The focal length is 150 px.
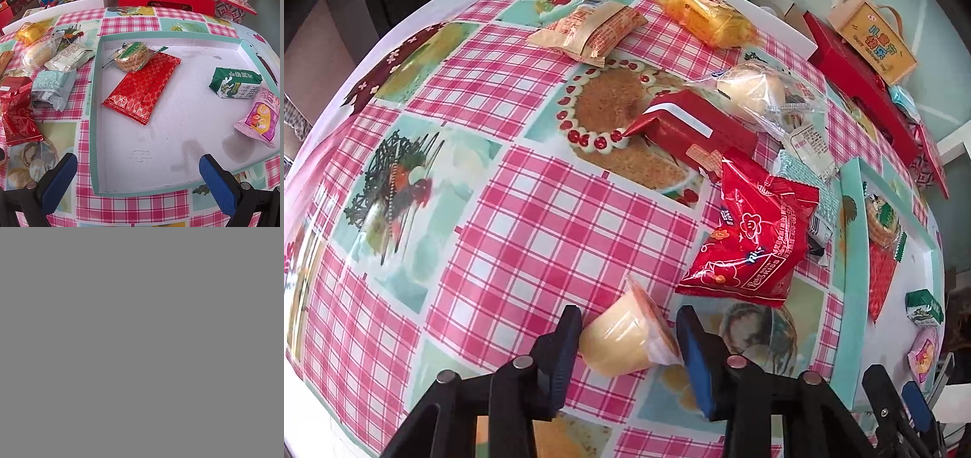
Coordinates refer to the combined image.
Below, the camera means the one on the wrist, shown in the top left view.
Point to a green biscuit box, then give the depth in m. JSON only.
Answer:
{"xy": [237, 82], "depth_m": 0.152}

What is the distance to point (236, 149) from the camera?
0.15m

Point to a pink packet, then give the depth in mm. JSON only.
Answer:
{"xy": [261, 117], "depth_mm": 138}

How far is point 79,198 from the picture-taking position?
132mm

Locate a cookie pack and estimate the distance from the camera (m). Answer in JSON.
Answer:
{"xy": [132, 57], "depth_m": 0.182}

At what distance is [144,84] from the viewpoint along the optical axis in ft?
0.61

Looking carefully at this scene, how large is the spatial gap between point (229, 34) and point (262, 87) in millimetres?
199

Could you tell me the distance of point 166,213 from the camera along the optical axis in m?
0.13

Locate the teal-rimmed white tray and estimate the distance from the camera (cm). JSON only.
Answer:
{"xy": [96, 110], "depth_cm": 16.8}

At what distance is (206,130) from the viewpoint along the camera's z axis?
0.548ft

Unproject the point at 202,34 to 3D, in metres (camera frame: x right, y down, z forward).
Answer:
(0.118, -0.147, 0.225)

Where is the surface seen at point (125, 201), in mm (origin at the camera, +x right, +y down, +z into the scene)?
(-15, 94, 135)

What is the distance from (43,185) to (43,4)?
703mm

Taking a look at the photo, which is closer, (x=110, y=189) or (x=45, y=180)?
(x=45, y=180)

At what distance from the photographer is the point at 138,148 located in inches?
6.26

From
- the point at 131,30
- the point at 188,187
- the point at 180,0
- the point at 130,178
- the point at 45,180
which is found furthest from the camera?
the point at 180,0

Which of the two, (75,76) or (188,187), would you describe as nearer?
(188,187)

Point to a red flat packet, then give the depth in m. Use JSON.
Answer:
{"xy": [141, 88], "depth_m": 0.181}

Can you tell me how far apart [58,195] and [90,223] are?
0.285ft

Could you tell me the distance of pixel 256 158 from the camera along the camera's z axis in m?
0.15

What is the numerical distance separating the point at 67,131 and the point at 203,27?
345mm

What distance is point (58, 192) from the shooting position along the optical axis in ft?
0.23
